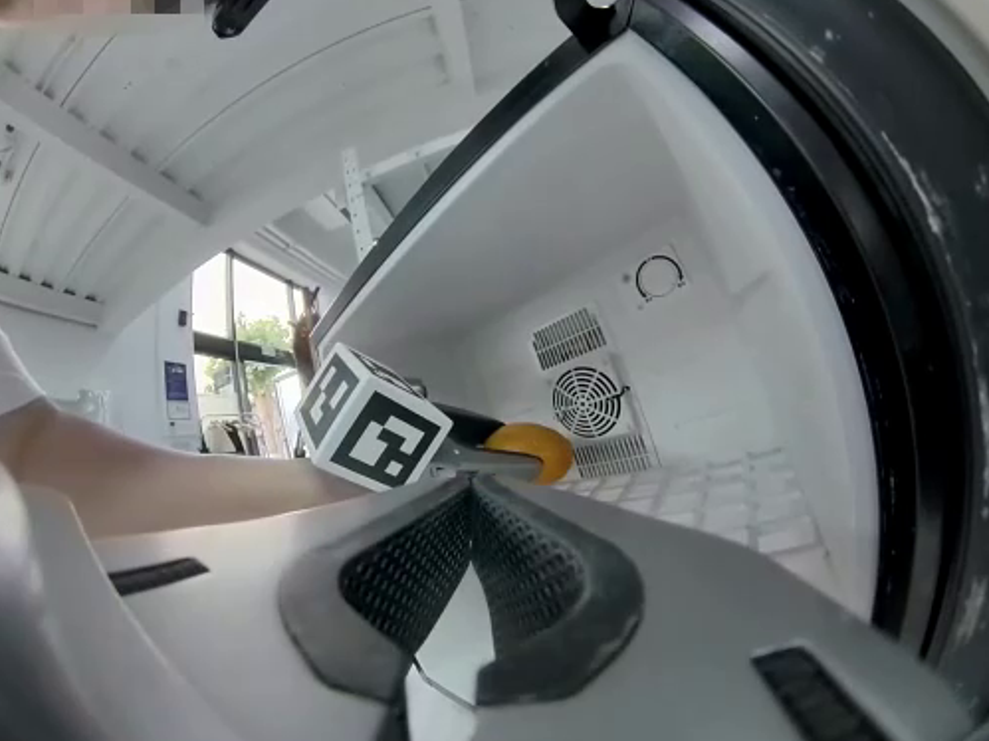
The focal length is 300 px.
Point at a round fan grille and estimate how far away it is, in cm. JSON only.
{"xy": [587, 399], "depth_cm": 30.4}
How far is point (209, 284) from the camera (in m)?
3.523
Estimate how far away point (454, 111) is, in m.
1.457
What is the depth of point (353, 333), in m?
0.299
